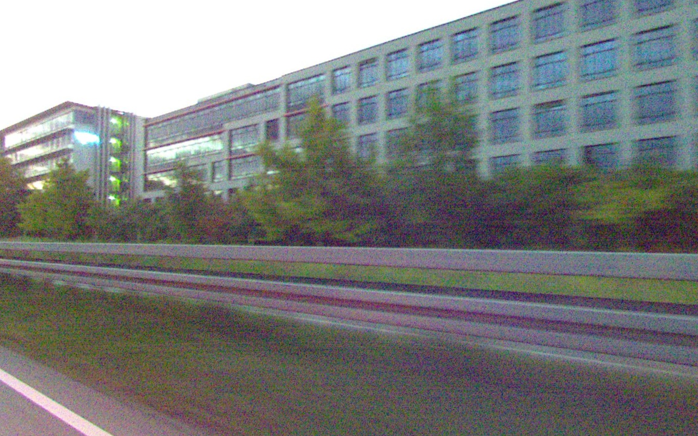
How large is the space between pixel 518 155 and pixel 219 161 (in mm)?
38013

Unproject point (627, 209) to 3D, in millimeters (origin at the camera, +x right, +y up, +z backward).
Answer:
(12210, 349, -22066)

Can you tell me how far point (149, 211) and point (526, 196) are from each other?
4658 centimetres

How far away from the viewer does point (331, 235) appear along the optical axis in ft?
104

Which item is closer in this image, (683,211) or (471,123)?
(683,211)

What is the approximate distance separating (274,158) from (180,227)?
1353cm

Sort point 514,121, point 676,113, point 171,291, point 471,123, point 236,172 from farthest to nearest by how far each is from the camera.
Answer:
point 236,172 → point 514,121 → point 676,113 → point 471,123 → point 171,291

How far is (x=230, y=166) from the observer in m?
62.6

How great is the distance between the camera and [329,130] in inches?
1303

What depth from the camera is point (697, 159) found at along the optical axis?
2991 cm

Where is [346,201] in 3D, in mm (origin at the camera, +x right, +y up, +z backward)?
(-112, 994, -31593)

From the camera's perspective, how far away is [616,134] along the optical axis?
33.1 metres

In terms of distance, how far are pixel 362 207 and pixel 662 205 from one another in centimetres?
1637

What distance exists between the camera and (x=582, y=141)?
34.5 m

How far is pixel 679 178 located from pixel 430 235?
1332cm

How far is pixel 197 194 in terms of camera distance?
43215mm

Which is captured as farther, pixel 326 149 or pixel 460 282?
pixel 326 149

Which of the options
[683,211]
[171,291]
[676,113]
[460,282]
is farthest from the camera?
[676,113]

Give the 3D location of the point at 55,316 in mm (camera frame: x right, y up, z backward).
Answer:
(-5078, -1657, -9272)

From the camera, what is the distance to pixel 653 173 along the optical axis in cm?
2468

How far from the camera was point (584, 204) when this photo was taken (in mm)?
24281

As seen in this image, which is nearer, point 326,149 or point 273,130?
point 326,149

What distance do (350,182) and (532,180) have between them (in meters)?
11.2
